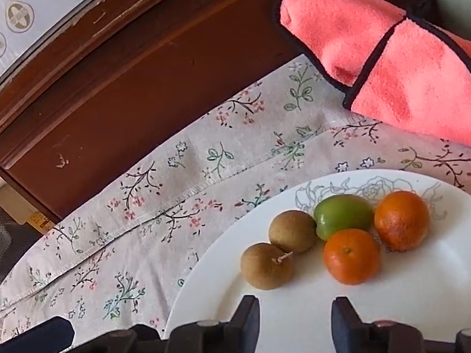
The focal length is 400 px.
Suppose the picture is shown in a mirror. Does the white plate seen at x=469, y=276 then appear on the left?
yes
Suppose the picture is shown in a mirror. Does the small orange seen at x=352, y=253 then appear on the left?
yes
